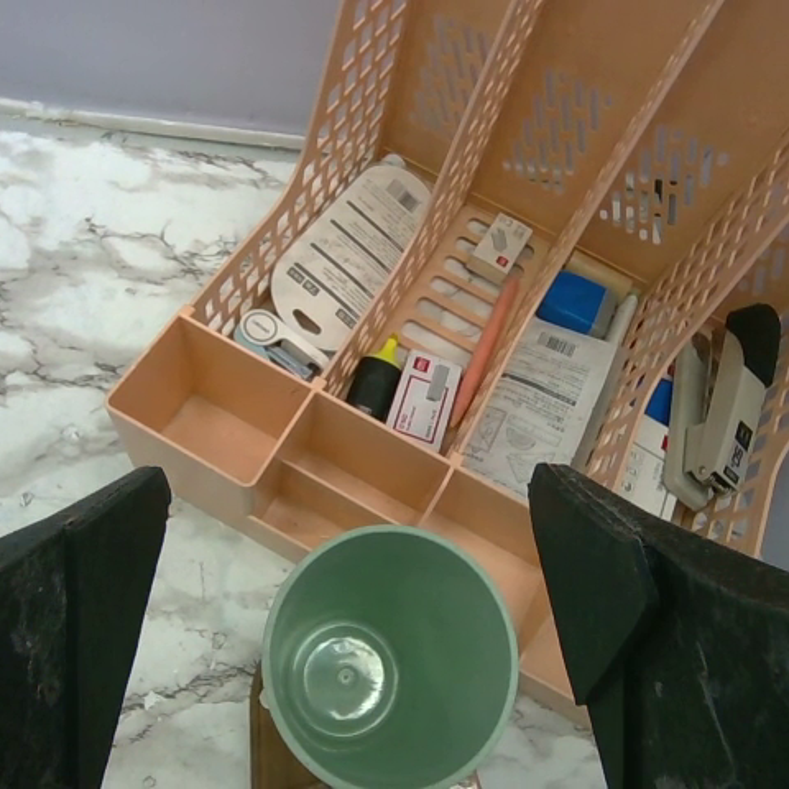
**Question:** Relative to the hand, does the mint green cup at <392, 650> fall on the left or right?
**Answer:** Right.

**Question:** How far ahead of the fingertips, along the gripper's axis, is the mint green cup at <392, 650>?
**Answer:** 1.2 inches.

